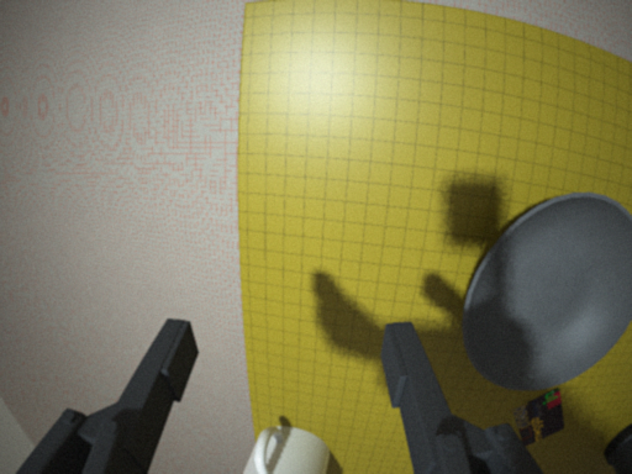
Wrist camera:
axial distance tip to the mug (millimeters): 77
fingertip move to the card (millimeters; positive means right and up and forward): +250, -200, +61
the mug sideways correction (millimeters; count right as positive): -17
